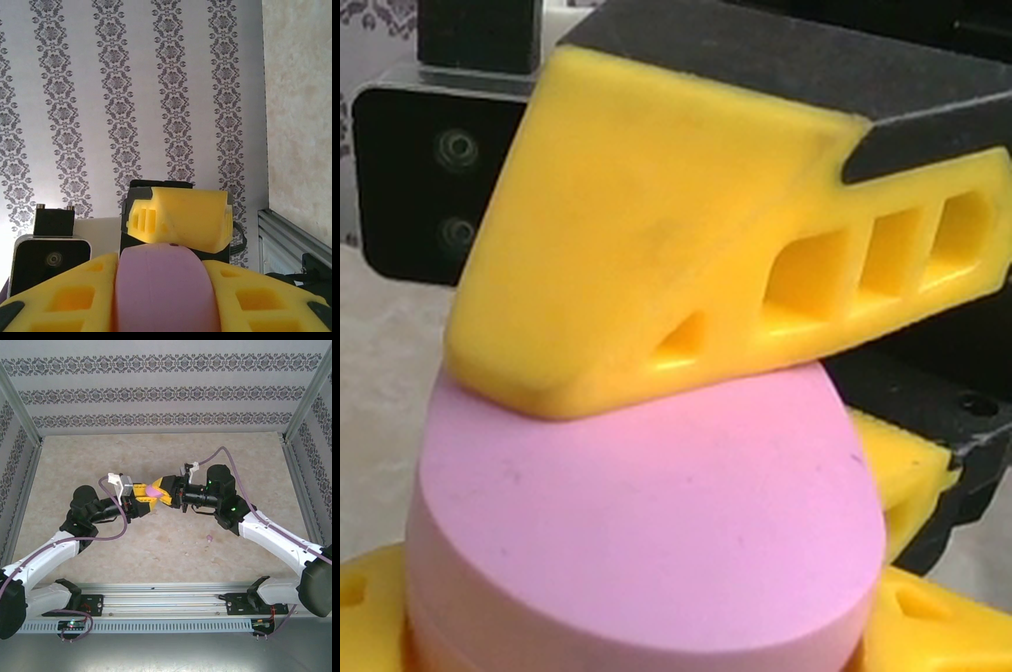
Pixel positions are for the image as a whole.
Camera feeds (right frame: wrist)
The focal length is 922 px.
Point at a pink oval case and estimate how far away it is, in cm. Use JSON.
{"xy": [639, 593], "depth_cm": 6.4}
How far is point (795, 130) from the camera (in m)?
0.08
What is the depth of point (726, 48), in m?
0.10
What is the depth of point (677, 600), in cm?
6.4
